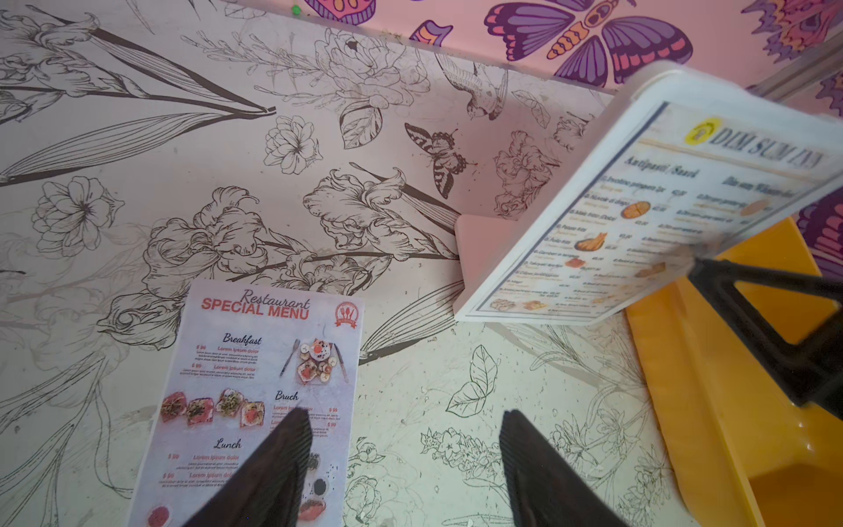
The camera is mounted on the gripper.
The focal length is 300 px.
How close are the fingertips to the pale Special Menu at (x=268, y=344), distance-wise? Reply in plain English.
Distance from the fingertips to the pale Special Menu at (x=268, y=344): 18.3 cm.
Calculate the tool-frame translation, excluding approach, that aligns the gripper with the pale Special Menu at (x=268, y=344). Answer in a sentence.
Go 11.2 cm to the left and 7.8 cm down.
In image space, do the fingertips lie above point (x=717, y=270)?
No.
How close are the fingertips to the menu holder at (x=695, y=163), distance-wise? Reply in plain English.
Distance from the fingertips to the menu holder at (x=695, y=163): 18.8 cm.
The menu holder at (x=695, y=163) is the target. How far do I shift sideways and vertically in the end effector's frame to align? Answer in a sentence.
The alignment correction needed for the menu holder at (x=695, y=163) in the gripper frame is 15.0 cm to the right and 6.0 cm up.
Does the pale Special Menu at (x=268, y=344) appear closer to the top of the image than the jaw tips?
Yes.
